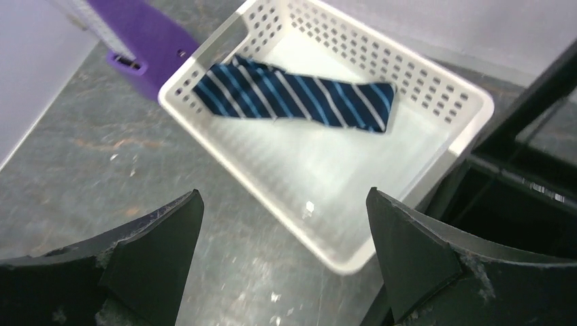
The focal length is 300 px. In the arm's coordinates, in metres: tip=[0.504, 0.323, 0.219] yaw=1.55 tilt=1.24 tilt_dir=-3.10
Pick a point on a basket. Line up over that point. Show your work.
Basket: pixel (309, 166)
Where the gripper would land: (321, 237)
Error right in the image ~ -0.011 m
Error up in the image ~ 0.086 m
Image right, in the arm's axes = (cos(yaw), sin(yaw)) = (cos(1.55), sin(1.55)) = (0.021, 1.000)
Image up, in the arm's axes = (-sin(yaw), cos(yaw)) = (-1.000, 0.021)
Move = error right * image right + error up * image up = -0.011 * (0.021, 1.000) + 0.086 * (-1.000, 0.021) = (-0.086, -0.009) m
Target = tip + move = (0.504, 0.323) + (-0.086, -0.009) = (0.418, 0.314) m
Distance to move = sqrt((-0.086)**2 + (-0.009)**2) = 0.086 m
Lined up before the move (within 0.02 m)? 0.086 >= 0.02, so no
